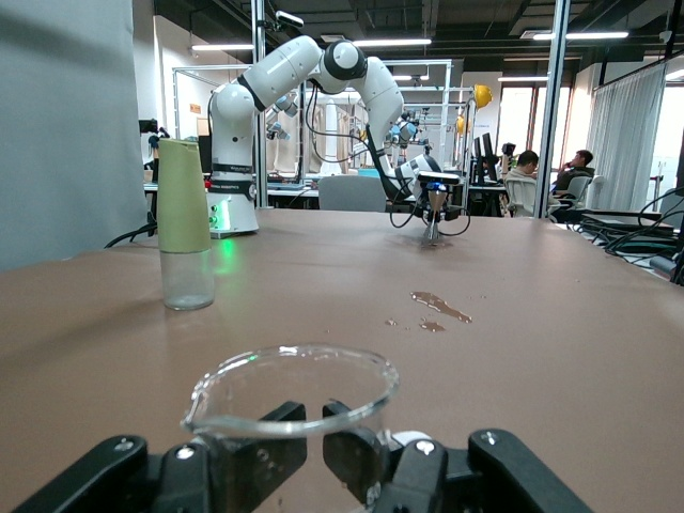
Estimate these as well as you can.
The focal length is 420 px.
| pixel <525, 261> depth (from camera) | 92 cm. |
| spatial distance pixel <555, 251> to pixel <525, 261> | 17 cm. |
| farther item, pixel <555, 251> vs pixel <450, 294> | Pixel <555, 251>. |
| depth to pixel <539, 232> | 131 cm. |
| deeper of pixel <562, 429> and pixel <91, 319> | Pixel <91, 319>. |
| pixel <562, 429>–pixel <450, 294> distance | 35 cm. |
